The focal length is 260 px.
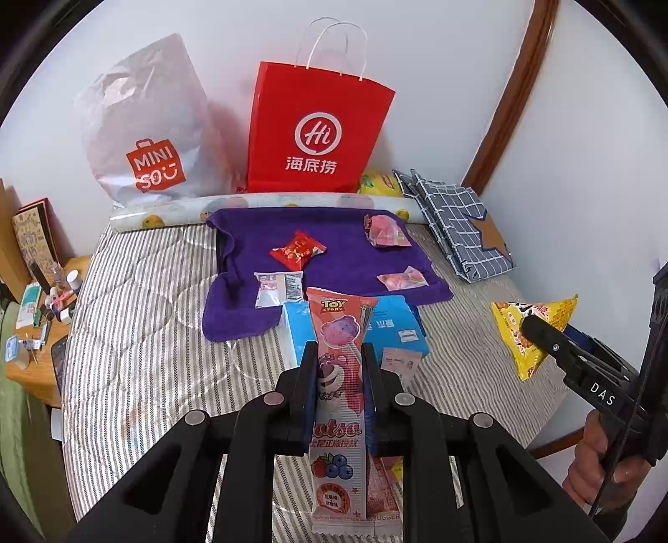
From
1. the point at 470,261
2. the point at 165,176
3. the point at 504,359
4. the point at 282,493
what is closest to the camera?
the point at 282,493

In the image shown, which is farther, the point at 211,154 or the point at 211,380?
the point at 211,154

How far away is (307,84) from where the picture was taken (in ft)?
1.038

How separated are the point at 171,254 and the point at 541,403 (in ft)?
2.253

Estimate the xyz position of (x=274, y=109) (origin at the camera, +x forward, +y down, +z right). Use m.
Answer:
(0.336, -0.285, -0.106)

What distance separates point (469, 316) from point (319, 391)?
409 mm

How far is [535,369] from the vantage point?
147 millimetres

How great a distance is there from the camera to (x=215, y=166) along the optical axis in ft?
1.201

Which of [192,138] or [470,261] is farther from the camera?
[470,261]

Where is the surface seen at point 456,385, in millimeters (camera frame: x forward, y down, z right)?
(318, 142, 165)

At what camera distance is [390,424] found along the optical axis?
6.7 centimetres

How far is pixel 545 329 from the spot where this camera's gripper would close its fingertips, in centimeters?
15.5

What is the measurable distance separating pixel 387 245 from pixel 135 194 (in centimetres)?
45.2

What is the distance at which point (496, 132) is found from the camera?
1.923 ft

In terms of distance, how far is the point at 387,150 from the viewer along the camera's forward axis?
0.599 m

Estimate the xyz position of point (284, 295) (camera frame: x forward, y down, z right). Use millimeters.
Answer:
(315, 14, -68)

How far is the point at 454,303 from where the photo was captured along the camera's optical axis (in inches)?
17.14

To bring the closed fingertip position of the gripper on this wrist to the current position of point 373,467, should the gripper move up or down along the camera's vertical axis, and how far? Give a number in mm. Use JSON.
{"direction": "down", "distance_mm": 35}

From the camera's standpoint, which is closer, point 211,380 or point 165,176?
point 211,380

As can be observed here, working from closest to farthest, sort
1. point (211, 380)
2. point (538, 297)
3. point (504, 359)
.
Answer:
point (211, 380) → point (504, 359) → point (538, 297)

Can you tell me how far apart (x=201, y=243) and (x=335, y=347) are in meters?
0.354

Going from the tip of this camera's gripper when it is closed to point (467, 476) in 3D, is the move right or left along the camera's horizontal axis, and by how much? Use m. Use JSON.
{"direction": "right", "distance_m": 0.035}

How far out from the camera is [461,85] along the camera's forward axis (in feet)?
1.567

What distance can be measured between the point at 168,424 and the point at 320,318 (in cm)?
22.3

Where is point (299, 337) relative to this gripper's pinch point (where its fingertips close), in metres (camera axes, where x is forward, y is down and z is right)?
(0.114, 0.017, -0.039)

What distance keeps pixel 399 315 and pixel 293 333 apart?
127 mm

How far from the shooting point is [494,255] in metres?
0.557
